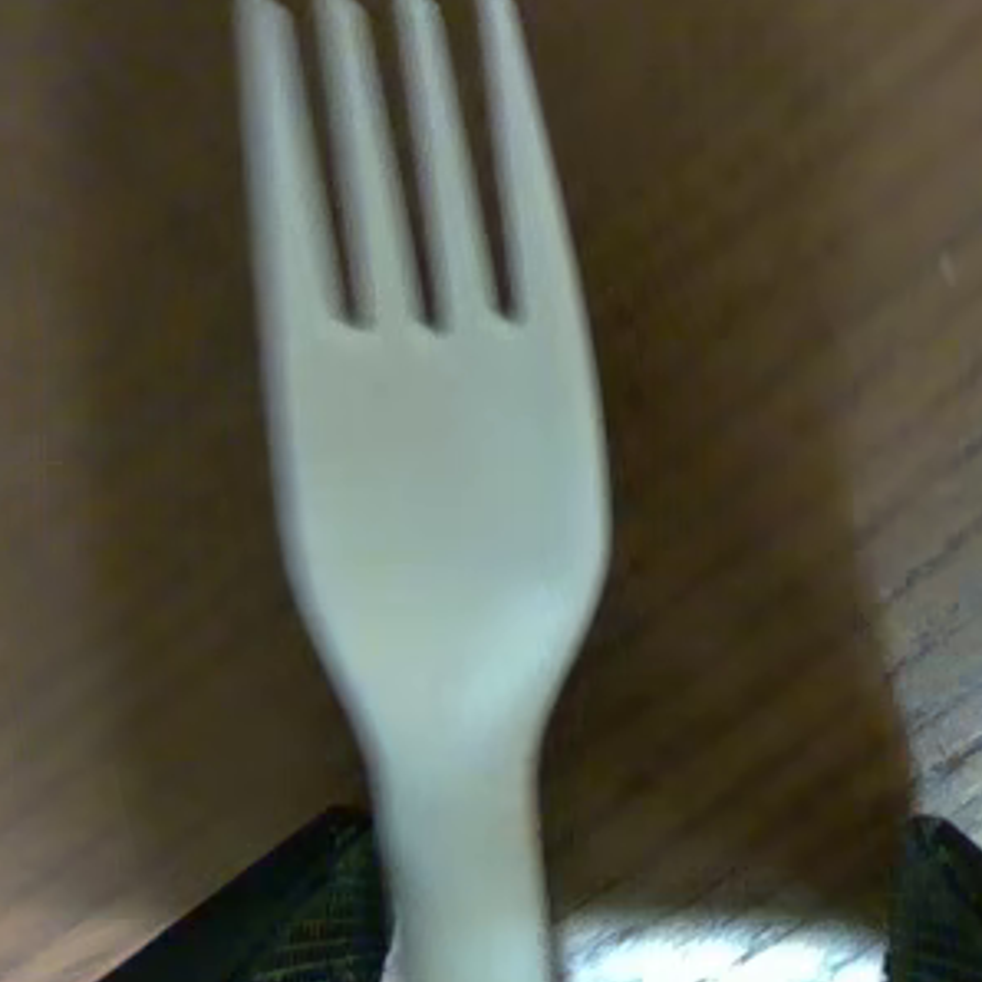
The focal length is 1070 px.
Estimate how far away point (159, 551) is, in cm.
9.5
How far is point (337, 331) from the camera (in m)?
0.08
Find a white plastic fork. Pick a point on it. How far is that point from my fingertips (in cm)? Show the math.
Where the fingertips would meet: at (631, 898), depth ~ 9.5 cm
White plastic fork: at (433, 413), depth ~ 8.4 cm
Forward = object depth - fingertip depth = 8.4 - 9.5 = -1.1 cm
Right of the fingertips ~ -1.5 cm
Down from the fingertips ~ -4.2 cm
Total distance = sqrt(forward**2 + right**2 + down**2) = sqrt((-1.1)**2 + (-1.5)**2 + (-4.2)**2) = 4.6 cm
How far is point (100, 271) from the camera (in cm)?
9.0
